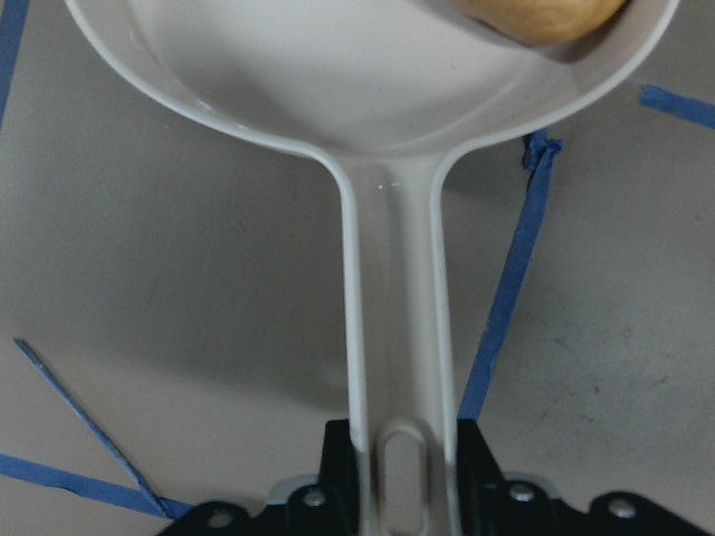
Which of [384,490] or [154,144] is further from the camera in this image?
[154,144]

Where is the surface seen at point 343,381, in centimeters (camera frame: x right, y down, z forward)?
(-0.8, 5.1, 23.5)

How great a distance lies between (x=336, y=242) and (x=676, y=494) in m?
0.198

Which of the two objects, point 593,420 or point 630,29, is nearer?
point 630,29

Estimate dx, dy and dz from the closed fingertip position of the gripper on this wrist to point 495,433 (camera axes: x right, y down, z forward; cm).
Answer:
(5.0, 1.8, 7.8)

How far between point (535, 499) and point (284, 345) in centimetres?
14.5

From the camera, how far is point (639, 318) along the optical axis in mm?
235

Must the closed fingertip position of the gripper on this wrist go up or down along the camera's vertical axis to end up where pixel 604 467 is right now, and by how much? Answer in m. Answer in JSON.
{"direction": "down", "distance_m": 0.035}

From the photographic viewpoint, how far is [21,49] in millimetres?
221

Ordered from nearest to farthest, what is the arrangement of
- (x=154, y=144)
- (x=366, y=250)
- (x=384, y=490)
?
(x=384, y=490)
(x=366, y=250)
(x=154, y=144)

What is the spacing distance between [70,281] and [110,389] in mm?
51

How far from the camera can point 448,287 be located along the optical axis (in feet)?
0.763

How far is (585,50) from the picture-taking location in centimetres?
21.0

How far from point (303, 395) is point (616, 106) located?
0.189m

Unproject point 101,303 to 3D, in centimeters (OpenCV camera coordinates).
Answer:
(-11.5, 1.5, 23.0)

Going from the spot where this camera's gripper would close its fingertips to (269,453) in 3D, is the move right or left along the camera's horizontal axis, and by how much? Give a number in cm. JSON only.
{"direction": "left", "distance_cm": 5.4}

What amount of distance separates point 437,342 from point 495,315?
0.310 ft

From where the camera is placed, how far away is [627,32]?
190mm

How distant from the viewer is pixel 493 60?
0.220 metres

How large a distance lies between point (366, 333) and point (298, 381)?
9.1 cm

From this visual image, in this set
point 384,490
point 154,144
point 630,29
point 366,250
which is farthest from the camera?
point 154,144

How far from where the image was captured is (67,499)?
237 mm

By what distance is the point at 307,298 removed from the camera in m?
0.232

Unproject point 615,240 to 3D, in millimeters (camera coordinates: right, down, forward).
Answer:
(114, -13, 232)

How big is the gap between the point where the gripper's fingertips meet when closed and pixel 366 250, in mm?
64

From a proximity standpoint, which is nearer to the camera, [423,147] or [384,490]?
[384,490]

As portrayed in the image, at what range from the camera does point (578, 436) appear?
239mm
